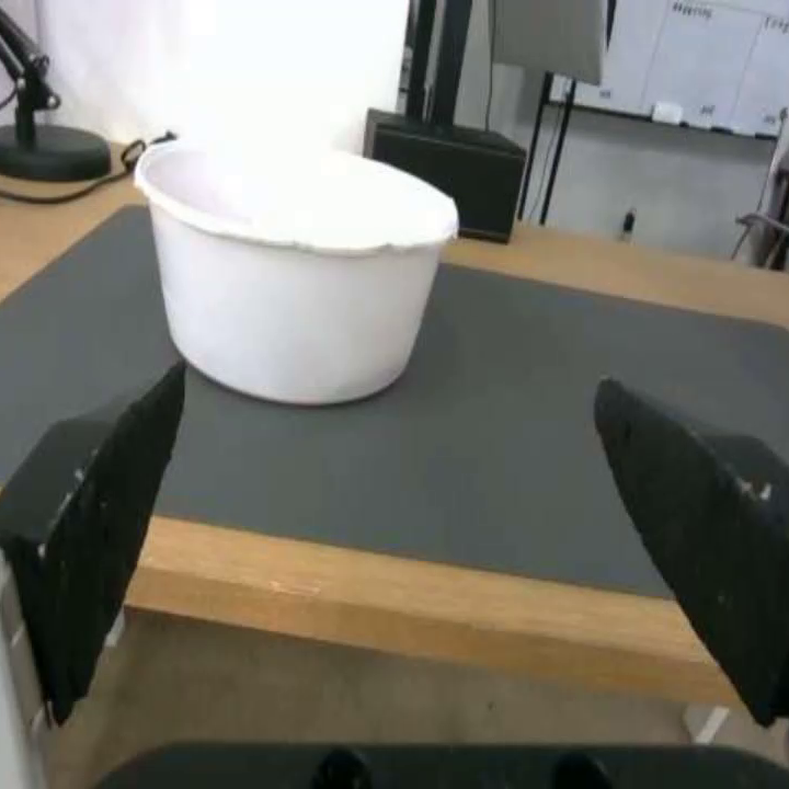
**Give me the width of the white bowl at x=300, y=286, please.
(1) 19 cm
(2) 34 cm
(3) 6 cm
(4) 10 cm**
(1) 19 cm

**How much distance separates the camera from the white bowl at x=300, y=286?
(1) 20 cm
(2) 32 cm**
(2) 32 cm

